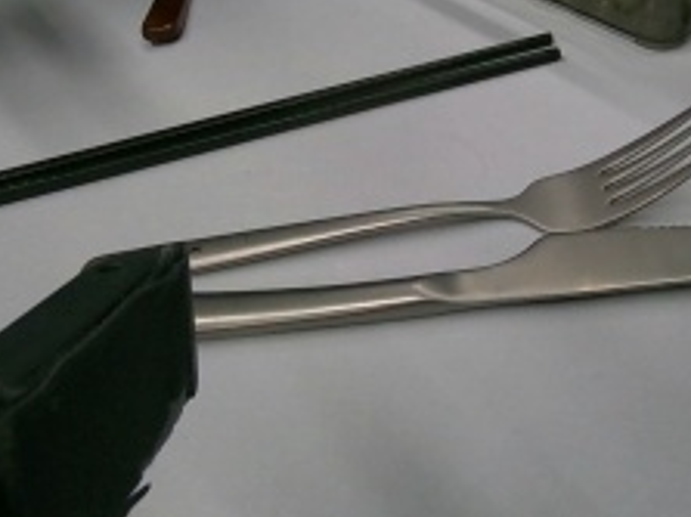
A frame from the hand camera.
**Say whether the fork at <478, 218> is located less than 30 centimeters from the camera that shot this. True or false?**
true

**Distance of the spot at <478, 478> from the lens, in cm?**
It's roughly 14.8 centimeters from the lens.

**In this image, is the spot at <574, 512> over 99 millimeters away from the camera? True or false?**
true

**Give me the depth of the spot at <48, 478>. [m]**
0.065 meters.

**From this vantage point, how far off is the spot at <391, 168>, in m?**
That's 0.215 meters.

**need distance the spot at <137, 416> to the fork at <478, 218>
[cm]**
approx 13.2 centimeters

